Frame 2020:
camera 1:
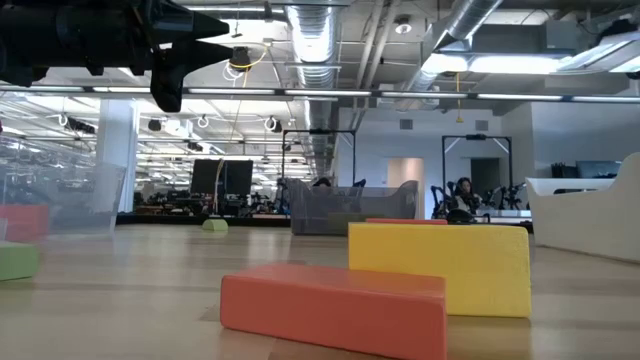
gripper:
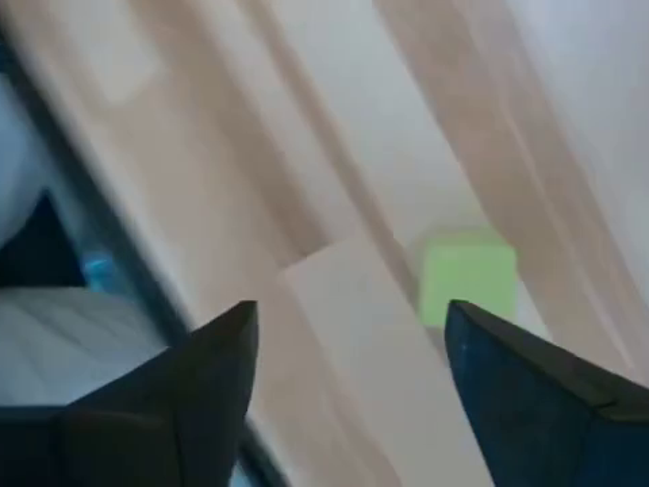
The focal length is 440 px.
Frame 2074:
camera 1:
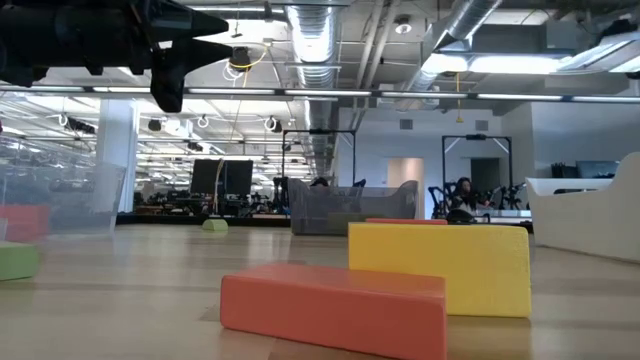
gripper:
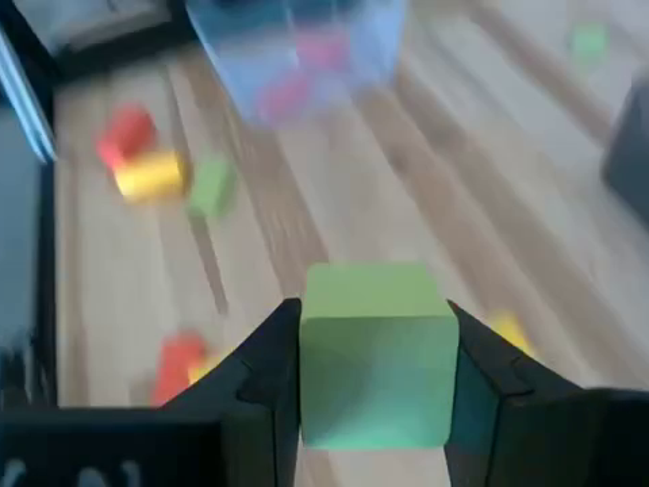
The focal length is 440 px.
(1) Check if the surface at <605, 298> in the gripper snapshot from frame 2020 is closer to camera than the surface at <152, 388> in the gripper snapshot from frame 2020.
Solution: no
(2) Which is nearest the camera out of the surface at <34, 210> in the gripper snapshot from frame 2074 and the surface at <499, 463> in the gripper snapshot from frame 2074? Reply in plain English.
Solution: Of the two, the surface at <34, 210> in the gripper snapshot from frame 2074 and the surface at <499, 463> in the gripper snapshot from frame 2074, the one nearest the camera is the surface at <499, 463> in the gripper snapshot from frame 2074.
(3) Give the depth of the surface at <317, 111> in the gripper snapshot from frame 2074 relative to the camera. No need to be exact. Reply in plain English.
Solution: The camera sees the surface at <317, 111> in the gripper snapshot from frame 2074 at a depth of 46 centimeters.
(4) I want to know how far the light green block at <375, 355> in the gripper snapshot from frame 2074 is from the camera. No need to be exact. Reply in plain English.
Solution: The light green block at <375, 355> in the gripper snapshot from frame 2074 has a depth from the camera of 8 centimeters.
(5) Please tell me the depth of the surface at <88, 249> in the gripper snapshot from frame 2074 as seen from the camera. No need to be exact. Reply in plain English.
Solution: The surface at <88, 249> in the gripper snapshot from frame 2074 has a depth from the camera of 39 centimeters.
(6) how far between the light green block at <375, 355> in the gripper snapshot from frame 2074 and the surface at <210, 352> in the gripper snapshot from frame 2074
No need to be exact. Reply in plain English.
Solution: The distance from the light green block at <375, 355> in the gripper snapshot from frame 2074 to the surface at <210, 352> in the gripper snapshot from frame 2074 is 27 centimeters.
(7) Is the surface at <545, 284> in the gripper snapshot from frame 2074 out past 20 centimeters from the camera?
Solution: yes
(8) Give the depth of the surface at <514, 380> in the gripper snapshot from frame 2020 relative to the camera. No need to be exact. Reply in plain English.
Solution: From the look of it, the surface at <514, 380> in the gripper snapshot from frame 2020 is 8 centimeters from the camera.
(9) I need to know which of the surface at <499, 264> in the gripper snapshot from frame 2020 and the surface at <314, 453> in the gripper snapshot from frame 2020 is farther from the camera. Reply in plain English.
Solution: Between the surface at <499, 264> in the gripper snapshot from frame 2020 and the surface at <314, 453> in the gripper snapshot from frame 2020, the one lying at greater depth is the surface at <314, 453> in the gripper snapshot from frame 2020.
